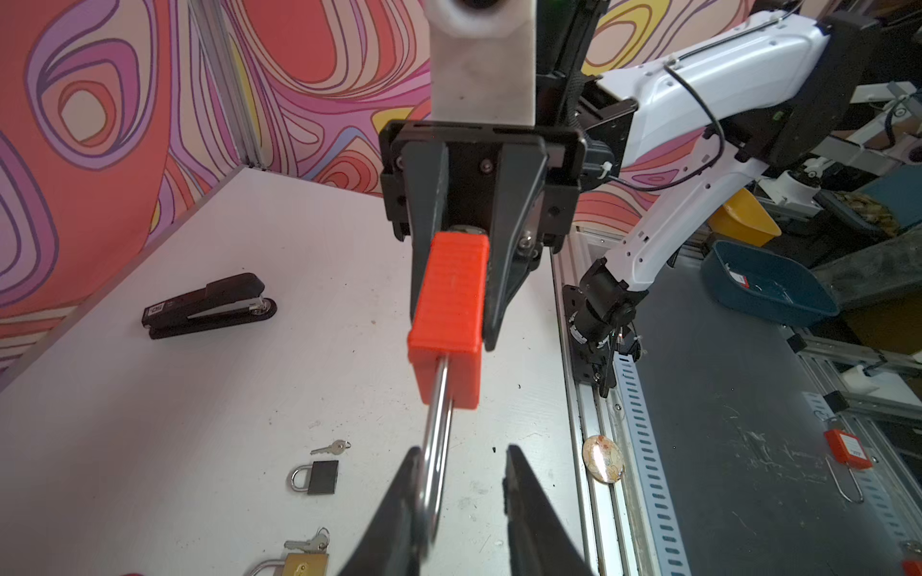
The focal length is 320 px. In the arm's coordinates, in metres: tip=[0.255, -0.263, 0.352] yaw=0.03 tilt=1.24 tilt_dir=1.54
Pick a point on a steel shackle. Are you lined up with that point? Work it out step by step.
Steel shackle: pixel (438, 428)
Spot straight below the gripper: below the picture
Gap right in the picture ≈ -0.009 m
Gap up in the picture ≈ 0.003 m
Picture right, in the arm's axes = (cos(yaw), sin(yaw)) = (cos(0.03), sin(0.03)) = (1.000, 0.030)
Picture up, in the arm's axes = (-sin(yaw), cos(yaw)) = (-0.030, 1.000)
Move = gap right × picture right + gap up × picture up = -0.009 × (1.000, 0.030) + 0.003 × (-0.030, 1.000) = (-0.009, 0.003) m
Target = tip + move = (0.255, -0.263) + (-0.009, 0.003) = (0.246, -0.260) m
Distance to move = √((-0.009)² + 0.003²) = 0.009 m
Lined up (within 0.02 m)? 0.009 < 0.02, so yes
